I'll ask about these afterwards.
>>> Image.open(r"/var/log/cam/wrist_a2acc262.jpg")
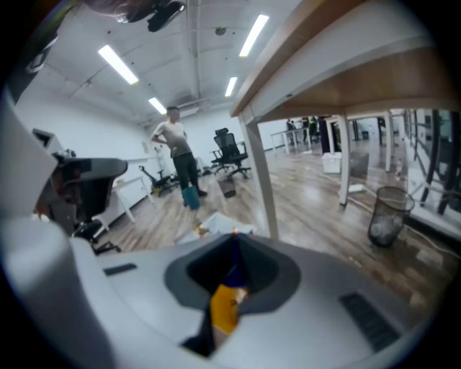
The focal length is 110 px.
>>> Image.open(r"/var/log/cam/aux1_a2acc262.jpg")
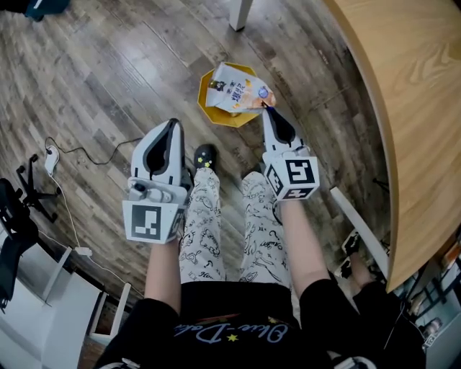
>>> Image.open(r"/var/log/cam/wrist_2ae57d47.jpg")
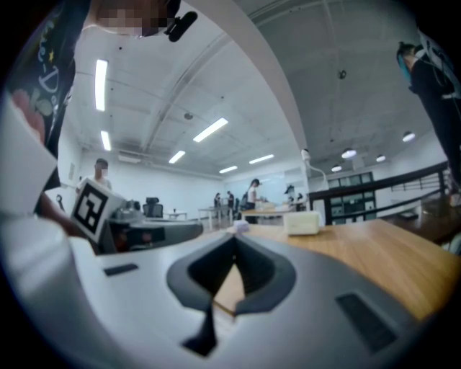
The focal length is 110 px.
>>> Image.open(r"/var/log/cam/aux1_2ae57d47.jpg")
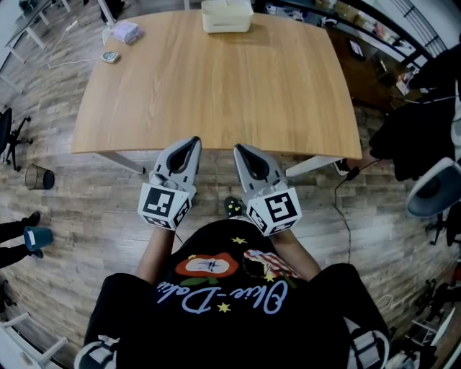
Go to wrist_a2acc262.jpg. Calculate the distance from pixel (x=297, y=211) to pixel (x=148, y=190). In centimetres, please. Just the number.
480.0
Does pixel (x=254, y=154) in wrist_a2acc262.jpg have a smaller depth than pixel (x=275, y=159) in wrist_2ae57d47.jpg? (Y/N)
Y
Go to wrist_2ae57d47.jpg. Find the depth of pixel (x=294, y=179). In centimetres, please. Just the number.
498.6
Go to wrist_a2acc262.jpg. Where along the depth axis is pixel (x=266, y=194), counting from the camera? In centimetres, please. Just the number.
41.9
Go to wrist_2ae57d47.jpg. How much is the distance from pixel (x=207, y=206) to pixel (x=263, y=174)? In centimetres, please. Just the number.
385.9
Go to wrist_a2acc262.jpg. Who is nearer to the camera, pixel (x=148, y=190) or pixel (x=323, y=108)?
pixel (x=323, y=108)
